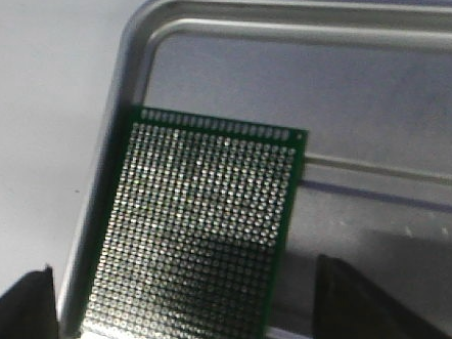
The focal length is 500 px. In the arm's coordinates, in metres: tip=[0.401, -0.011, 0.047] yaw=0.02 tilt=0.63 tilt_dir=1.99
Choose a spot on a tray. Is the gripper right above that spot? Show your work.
Tray: at (393, 83)
Going straight down, the gripper lands at: (223, 295)
Error right in the picture ≈ 0.054 m
Error up in the picture ≈ 0.060 m
Picture right, in the arm's axes = (cos(yaw), sin(yaw)) = (cos(0.02), sin(0.02)) = (1.000, 0.020)
Picture up, in the arm's axes = (-sin(yaw), cos(yaw)) = (-0.020, 1.000)
Move = error right * picture right + error up * picture up = 0.054 * (1.000, 0.020) + 0.060 * (-0.020, 1.000) = (0.053, 0.061) m
Target = tip + move = (0.401, -0.011) + (0.053, 0.061) = (0.454, 0.050) m
Distance to move = sqrt(0.053^2 + 0.061^2) = 0.081 m
Lined up (within 0.02 m)? 0.081 >= 0.02, so no
